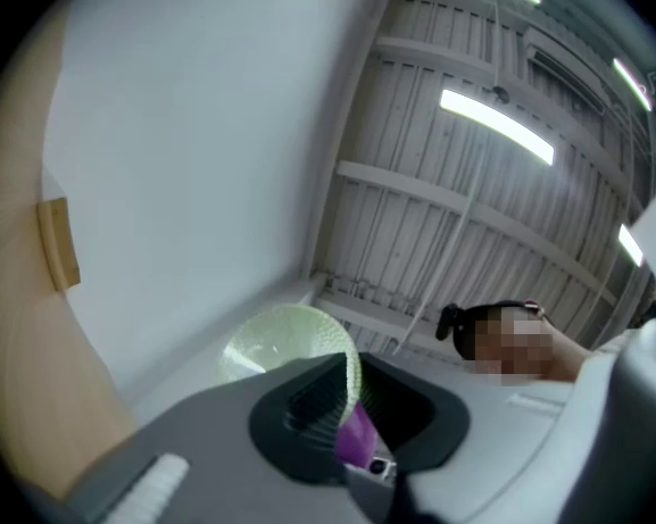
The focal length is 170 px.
- How far back from the lens is the spot at (x=213, y=202)? Round it.
- 0.7 m
- Tell me the distance from the viewpoint to the spot at (x=245, y=257). Round it.
- 1.0 m
- How far does the spot at (x=421, y=205) lie from the point of view of this shot? Round it.
- 1.6 m
